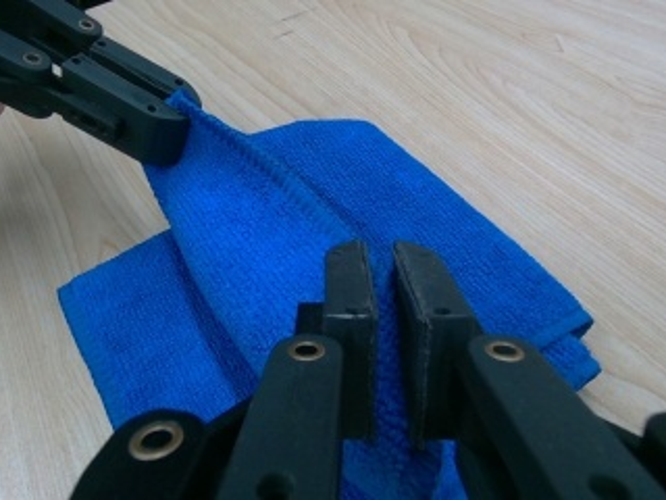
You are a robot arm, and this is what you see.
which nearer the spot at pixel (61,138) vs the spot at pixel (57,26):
The spot at pixel (57,26)
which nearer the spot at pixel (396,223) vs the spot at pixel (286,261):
The spot at pixel (286,261)
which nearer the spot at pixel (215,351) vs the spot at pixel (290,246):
The spot at pixel (290,246)
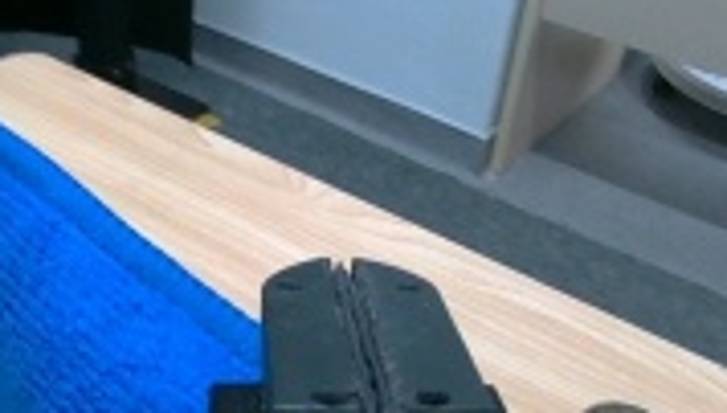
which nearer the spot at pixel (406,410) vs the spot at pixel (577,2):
The spot at pixel (406,410)
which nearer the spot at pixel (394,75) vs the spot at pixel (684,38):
The spot at pixel (684,38)
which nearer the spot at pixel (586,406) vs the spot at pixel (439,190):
The spot at pixel (586,406)
